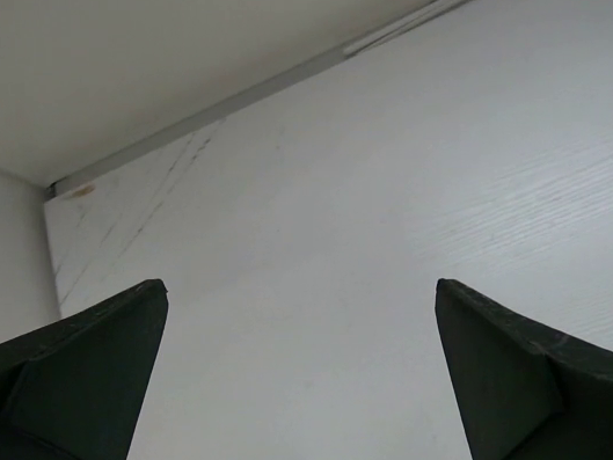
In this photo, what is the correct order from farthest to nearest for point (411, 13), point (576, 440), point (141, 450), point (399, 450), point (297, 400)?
point (411, 13), point (141, 450), point (297, 400), point (399, 450), point (576, 440)

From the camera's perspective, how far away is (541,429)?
7.9 cm

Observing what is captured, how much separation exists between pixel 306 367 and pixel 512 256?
0.208 metres

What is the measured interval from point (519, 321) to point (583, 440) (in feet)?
0.119

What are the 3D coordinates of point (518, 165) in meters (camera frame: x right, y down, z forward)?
(0.192, -0.059, 0.406)

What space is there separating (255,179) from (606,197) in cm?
32.3

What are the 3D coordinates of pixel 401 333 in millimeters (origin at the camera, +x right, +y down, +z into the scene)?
(84, 91, 399)

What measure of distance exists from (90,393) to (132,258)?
1.343 feet

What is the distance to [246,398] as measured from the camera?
0.422m

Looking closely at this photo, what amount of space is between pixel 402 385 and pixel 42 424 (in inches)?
13.62

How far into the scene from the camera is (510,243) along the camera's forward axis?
1.286 ft

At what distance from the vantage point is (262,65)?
1.576ft

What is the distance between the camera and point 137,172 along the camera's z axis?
0.513 meters

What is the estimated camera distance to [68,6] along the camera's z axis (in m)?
0.353

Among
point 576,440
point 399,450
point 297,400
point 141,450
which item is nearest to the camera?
point 576,440

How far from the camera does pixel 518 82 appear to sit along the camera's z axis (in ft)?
1.387

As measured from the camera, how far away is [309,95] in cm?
47.8

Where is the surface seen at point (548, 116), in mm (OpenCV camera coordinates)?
(221, -104, 408)

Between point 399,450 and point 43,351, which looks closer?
point 43,351

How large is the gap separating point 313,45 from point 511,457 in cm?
45.7

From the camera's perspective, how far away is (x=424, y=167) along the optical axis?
0.428m

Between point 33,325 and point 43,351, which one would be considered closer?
point 43,351

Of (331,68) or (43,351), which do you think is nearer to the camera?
(43,351)
